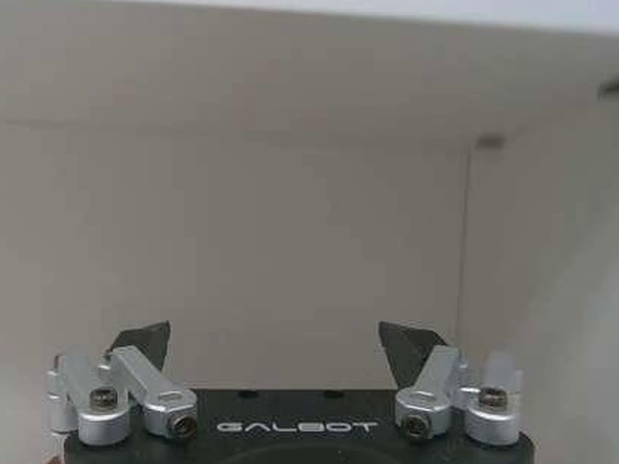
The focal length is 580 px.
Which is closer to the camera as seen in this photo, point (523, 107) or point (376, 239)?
point (523, 107)

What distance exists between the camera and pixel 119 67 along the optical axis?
0.799ft

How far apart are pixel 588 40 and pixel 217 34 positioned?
11.9 cm

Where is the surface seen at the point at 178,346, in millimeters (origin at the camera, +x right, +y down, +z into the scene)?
(-92, 80, 401)

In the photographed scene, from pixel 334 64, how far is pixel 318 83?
0.093ft

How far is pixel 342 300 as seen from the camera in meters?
0.410

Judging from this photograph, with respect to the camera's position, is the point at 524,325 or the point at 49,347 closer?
the point at 524,325

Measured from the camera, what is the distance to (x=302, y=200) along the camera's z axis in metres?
0.409

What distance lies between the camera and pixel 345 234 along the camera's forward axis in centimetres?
41.1

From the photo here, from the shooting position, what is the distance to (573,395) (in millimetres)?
265

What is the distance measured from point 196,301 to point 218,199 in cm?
7.3

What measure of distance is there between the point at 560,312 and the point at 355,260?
15.6 centimetres

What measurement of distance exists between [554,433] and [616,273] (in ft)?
0.279

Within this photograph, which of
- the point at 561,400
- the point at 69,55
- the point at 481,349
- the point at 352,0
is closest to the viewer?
the point at 352,0

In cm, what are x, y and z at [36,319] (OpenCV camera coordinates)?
(-19.3, 6.2, 39.4)

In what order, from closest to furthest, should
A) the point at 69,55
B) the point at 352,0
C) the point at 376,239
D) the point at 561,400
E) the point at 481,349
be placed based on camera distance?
the point at 352,0, the point at 69,55, the point at 561,400, the point at 481,349, the point at 376,239

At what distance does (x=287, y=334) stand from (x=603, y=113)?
239mm

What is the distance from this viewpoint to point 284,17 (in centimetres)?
17.9

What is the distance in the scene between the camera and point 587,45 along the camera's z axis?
0.192 m

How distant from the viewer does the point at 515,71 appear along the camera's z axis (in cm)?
22.3

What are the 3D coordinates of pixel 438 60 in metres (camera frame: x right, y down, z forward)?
(0.046, -0.063, 0.214)

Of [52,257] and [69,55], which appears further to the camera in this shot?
[52,257]

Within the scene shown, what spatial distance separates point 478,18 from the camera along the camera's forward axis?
0.177 m
